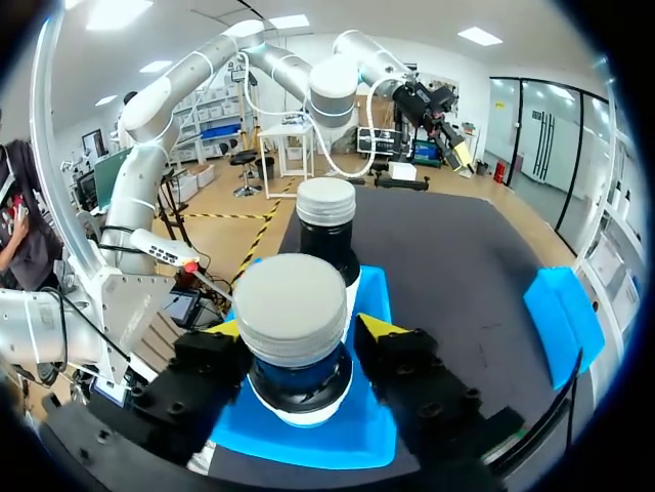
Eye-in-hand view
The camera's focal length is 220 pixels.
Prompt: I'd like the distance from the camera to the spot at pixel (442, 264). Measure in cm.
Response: The estimated depth of the spot at pixel (442, 264) from the camera is 36.7 centimeters.

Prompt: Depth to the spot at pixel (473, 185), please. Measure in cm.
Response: The spot at pixel (473, 185) lies at roughly 282.3 centimeters from the camera.

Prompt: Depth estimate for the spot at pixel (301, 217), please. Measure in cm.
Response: The range from the camera to the spot at pixel (301, 217) is 14.2 centimeters.

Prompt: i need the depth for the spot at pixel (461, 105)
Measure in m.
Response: The spot at pixel (461, 105) appears at a camera distance of 3.109 meters.

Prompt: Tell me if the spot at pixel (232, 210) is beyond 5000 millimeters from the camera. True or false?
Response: False

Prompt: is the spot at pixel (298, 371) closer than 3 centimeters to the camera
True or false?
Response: False

